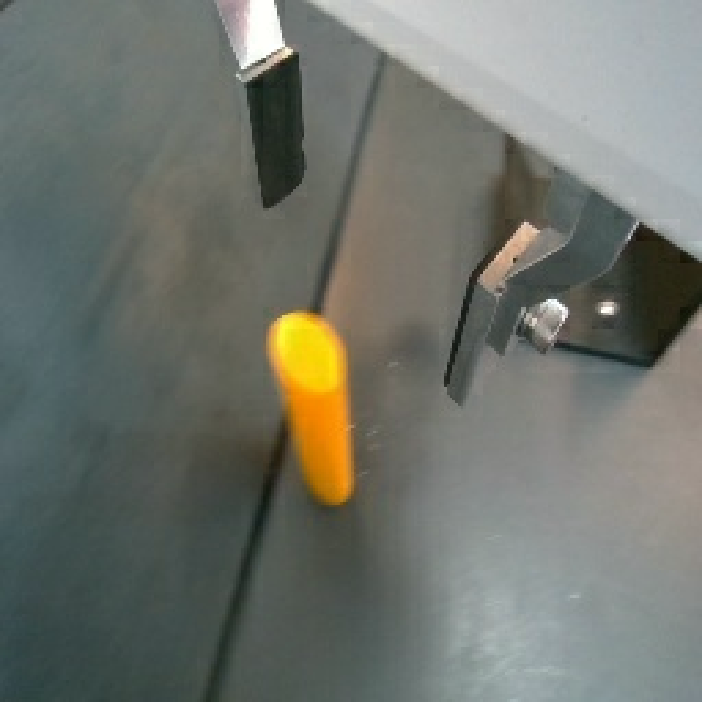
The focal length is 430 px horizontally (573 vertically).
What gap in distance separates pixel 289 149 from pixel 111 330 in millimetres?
124

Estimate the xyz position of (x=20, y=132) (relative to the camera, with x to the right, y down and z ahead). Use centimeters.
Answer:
(-15.2, -7.7, 19.9)

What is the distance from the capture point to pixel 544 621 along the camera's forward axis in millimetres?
217

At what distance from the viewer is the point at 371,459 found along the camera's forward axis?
258 millimetres

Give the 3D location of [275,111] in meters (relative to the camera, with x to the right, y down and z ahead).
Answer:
(-0.020, -0.055, 0.129)

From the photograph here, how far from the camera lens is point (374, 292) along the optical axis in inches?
12.24

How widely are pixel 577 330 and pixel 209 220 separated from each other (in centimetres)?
24.1

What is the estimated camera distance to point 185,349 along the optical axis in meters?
0.229

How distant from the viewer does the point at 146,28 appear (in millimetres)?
254

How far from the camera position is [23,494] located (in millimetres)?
173

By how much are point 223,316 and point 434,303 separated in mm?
146

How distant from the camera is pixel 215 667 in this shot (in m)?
0.217

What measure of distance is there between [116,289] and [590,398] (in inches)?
10.97

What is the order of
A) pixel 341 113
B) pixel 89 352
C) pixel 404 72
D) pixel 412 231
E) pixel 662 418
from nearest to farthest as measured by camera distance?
pixel 89 352 → pixel 662 418 → pixel 412 231 → pixel 341 113 → pixel 404 72

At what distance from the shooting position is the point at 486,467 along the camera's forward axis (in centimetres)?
25.2

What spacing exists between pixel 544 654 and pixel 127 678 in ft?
0.642

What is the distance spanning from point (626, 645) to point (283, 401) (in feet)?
0.671

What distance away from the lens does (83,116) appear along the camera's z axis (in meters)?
0.219

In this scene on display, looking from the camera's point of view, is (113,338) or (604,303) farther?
(604,303)

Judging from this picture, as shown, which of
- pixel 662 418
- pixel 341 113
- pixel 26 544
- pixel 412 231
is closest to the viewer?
pixel 26 544

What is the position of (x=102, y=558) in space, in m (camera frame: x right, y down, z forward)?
(-0.106, 0.068, 0.186)

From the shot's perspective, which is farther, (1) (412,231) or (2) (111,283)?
(1) (412,231)

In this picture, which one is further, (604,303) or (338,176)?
(338,176)
